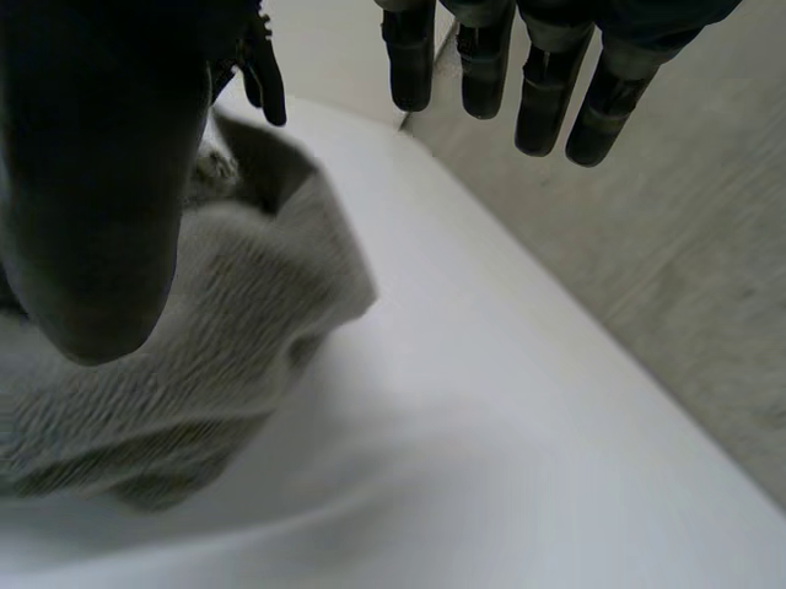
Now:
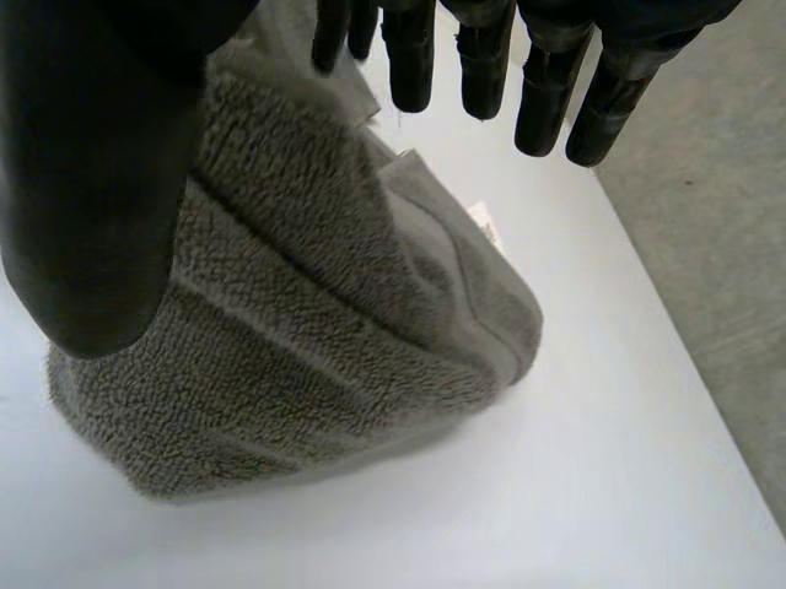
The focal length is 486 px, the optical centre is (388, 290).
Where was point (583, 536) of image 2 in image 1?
[551, 507]
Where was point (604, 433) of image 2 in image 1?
[545, 414]
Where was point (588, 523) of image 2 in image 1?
[552, 494]
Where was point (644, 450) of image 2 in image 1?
[584, 417]
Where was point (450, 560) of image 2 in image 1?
[438, 565]
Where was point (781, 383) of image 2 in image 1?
[673, 322]
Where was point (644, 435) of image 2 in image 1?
[580, 404]
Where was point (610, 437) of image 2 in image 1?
[551, 415]
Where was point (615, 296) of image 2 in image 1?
[521, 294]
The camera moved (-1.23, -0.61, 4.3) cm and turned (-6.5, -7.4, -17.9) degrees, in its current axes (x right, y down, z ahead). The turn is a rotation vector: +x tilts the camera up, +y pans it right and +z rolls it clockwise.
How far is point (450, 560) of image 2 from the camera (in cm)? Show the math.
Same point in image 1: (438, 565)
Lens distortion: small
Without the rotation = (438, 565) rotated by (6.5, 7.4, 17.9) degrees = (421, 511)
Shift in y = 511 - 560 = -49 px
Pixels from centre = 511 - 290 = 221 px
Depth = (focal length * move down - pixels from centre * move ahead) / shift = (486 * (-0.61) - 221 * 4.3) / (-49) = (-296.46 - 950.3) / (-49) = -1246.76 / (-49) = 25.4 cm
